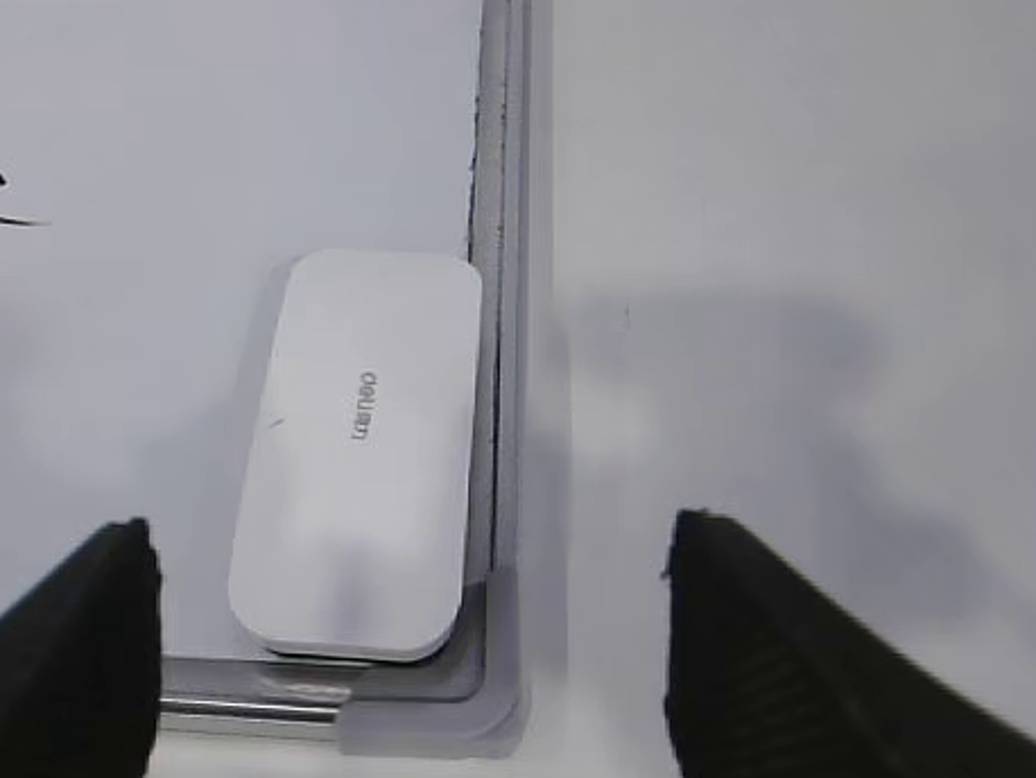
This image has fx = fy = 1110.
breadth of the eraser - 0.061 metres
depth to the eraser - 0.310 metres
